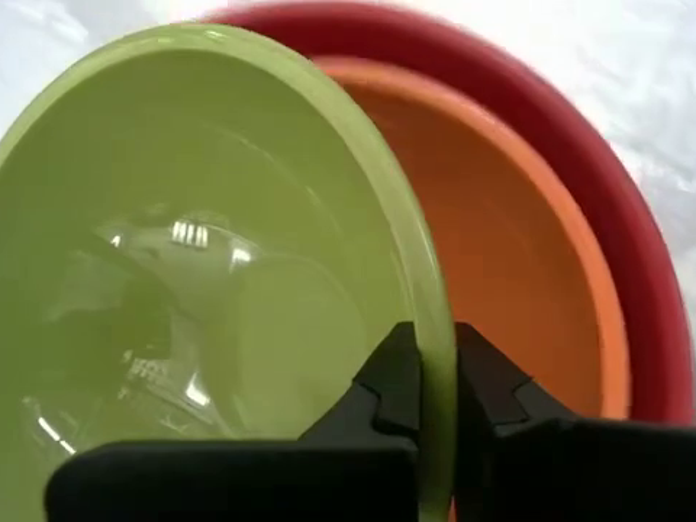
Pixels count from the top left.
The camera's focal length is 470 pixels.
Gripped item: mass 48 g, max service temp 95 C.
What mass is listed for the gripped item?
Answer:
The listed mass is 48 g.
depth check: the spot at pixel column 653, row 203 vs the spot at pixel column 431, row 451, which is farther
Answer:
The spot at pixel column 653, row 203, by depth.
Determine the additional camera distance of the spot at pixel column 437, row 81 over the spot at pixel column 200, row 187. I need it in m.
Answer:
The spot at pixel column 437, row 81 sits 0.030 meters further back.
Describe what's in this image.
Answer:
A black gripper holds the rim of a green bowl above an orange bowl and a red one, which sit nested on a whitish surface.
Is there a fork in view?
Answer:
No, there's no fork in view.
the depth at the orange bowl near column 527, row 261? I need it in m.
Answer:
The orange bowl near column 527, row 261 sits about 0.186 meters away.
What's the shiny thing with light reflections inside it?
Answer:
It's a green bowl.
i need the depth for the spot at pixel column 232, row 400
I need it in m.
Answer:
Depth: 0.160 meters.
